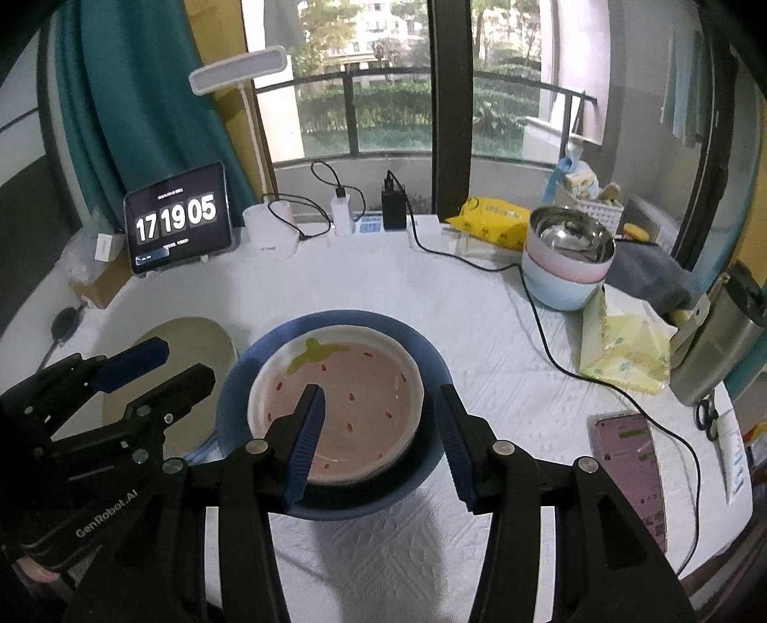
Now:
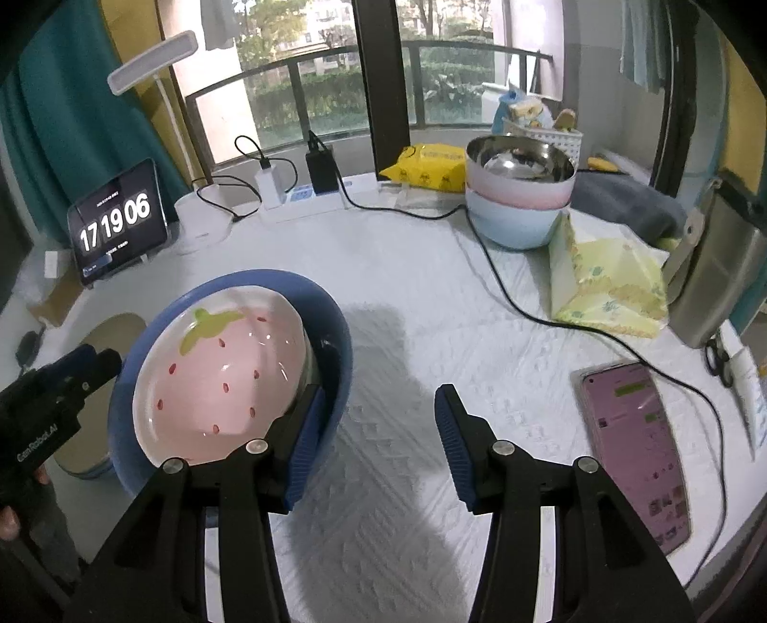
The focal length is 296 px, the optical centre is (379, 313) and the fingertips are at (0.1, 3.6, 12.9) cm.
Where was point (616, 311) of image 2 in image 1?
[628, 371]
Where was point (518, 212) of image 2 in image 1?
[564, 282]
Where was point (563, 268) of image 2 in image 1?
[593, 333]
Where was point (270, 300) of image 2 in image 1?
[381, 342]
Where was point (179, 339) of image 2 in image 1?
[288, 362]
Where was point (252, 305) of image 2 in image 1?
[361, 342]
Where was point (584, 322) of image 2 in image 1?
[603, 378]
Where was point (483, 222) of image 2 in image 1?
[533, 283]
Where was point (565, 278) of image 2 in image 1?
[594, 342]
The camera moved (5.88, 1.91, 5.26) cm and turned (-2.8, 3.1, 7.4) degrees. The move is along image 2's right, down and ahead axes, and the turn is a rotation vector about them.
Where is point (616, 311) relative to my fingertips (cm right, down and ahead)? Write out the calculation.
Match in image 1: (628, 371)
Lens distortion: too large to triangulate
Depth by eye ≈ 20.1 cm
Right of the camera ≈ 21.2 cm
Down from the camera ≈ -0.2 cm
Offset = (right, down, depth) - fingertips = (21.2, -0.2, 20.1) - (0.1, 3.6, 12.9) = (21.1, -3.8, 7.2) cm
Would the fingertips close on that exact spot? no
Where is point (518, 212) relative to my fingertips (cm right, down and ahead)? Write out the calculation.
Match in image 1: (564, 282)
Lens distortion: too large to triangulate
Depth by eye ≈ 24.1 cm
Right of the camera ≈ 12.9 cm
Down from the camera ≈ -9.3 cm
Offset = (right, down, depth) - fingertips = (12.9, -9.3, 24.1) - (0.1, 3.6, 12.9) = (12.8, -12.9, 11.2) cm
Would the fingertips close on that exact spot? no
